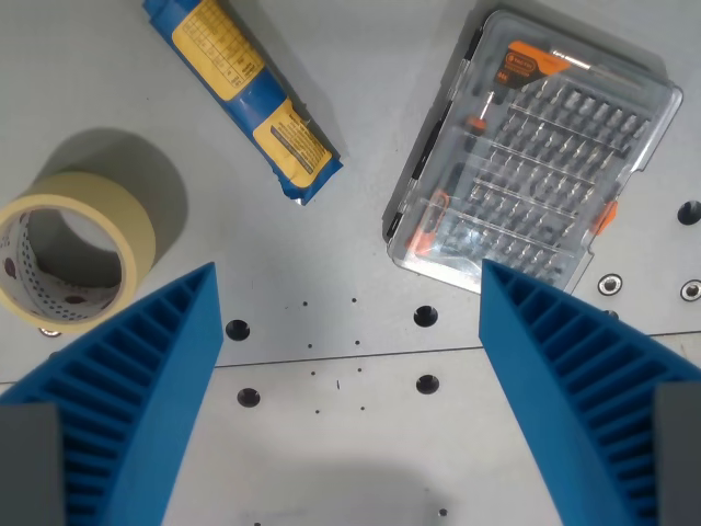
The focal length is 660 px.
What's the range from the camera to the blue bag (cm)? Number only.

39.5

What is the true 3D distance from the spot at pixel (81, 130) to the spot at pixel (612, 167) (cm)? Number only.

34.4

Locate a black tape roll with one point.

black tape roll not visible

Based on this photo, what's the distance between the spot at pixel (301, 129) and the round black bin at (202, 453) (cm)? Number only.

round black bin not visible

